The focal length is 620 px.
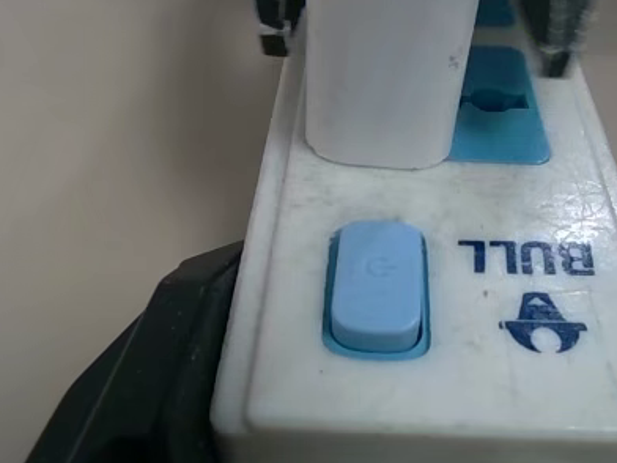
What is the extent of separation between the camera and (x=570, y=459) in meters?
0.070

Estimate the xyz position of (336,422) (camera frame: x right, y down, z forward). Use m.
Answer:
(0.003, 0.021, 0.070)

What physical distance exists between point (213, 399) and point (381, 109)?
46mm

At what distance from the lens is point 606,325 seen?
0.250 feet

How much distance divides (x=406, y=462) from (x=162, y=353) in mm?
31

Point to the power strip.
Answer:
(454, 331)

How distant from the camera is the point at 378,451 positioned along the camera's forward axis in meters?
0.072

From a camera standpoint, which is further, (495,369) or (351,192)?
(351,192)

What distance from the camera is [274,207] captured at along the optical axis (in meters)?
0.094

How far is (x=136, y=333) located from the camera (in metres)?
0.074

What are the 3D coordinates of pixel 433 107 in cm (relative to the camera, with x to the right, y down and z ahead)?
(1.8, -1.8, 9.0)

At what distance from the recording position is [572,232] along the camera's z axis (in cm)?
8.8

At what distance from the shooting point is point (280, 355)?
7.5 centimetres

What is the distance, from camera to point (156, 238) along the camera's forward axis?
131 millimetres

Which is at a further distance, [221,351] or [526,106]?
[526,106]

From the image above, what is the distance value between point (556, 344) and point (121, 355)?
0.168 feet

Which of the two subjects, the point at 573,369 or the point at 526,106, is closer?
the point at 573,369

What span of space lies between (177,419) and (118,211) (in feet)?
0.263
